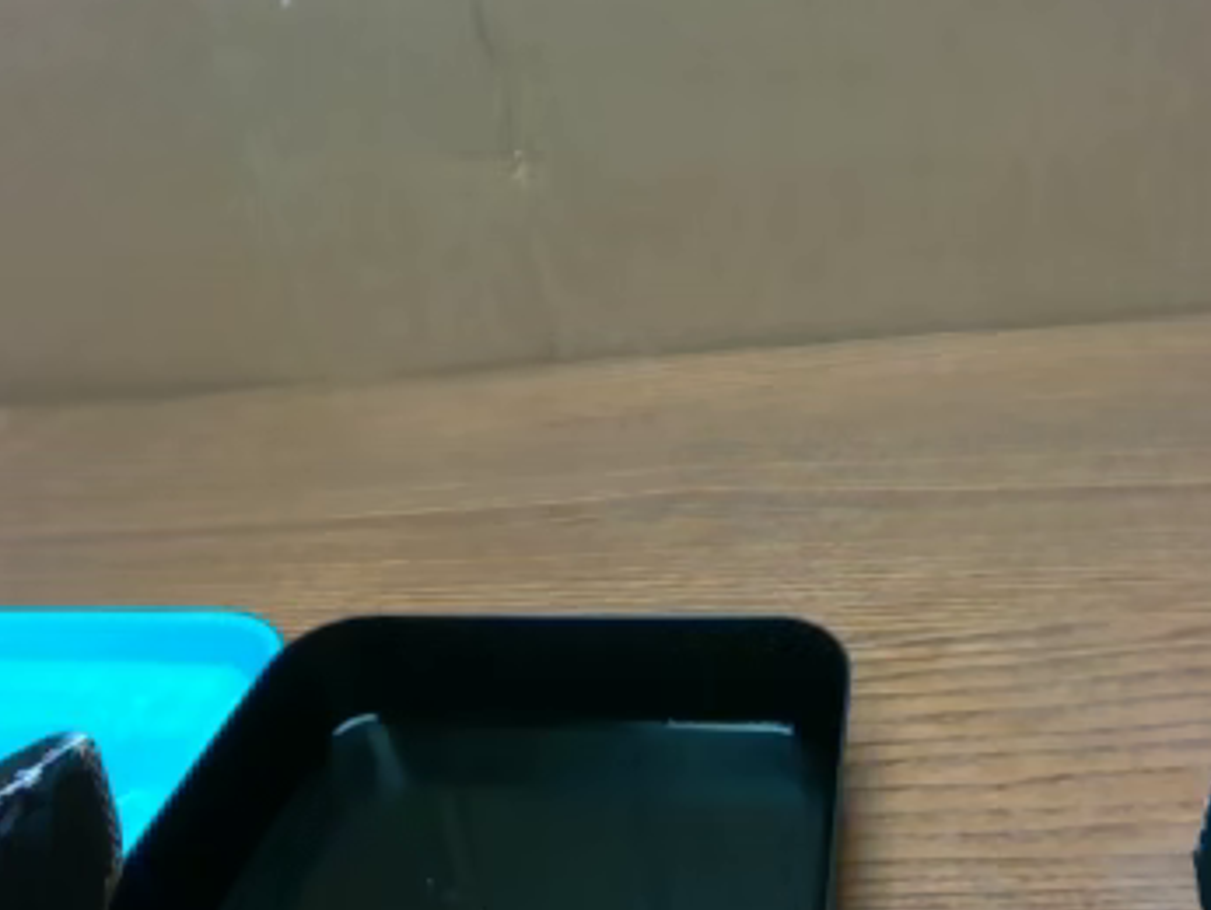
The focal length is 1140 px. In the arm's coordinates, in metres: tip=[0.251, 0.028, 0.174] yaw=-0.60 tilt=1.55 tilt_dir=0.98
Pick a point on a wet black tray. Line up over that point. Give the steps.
Wet black tray: pixel (495, 824)
Where the gripper would land: below the image
Error right in the image ≈ -0.077 m
Error up in the image ≈ 0.180 m
Image right, in the arm's axes = (cos(yaw), sin(yaw)) = (cos(-0.60), sin(-0.60)) = (0.825, -0.565)
Image up, in the arm's axes = (-sin(yaw), cos(yaw)) = (0.565, 0.825)
Move = error right · image right + error up · image up = -0.077 · (0.825, -0.565) + 0.180 · (0.565, 0.825) = (0.038, 0.192) m
Target = tip + move = (0.251, 0.028) + (0.038, 0.192) = (0.289, 0.220) m
Length of the move = √(0.038² + 0.192²) = 0.196 m
Lined up to begin with (within 0.02 m)? 0.196 ≥ 0.02, so no
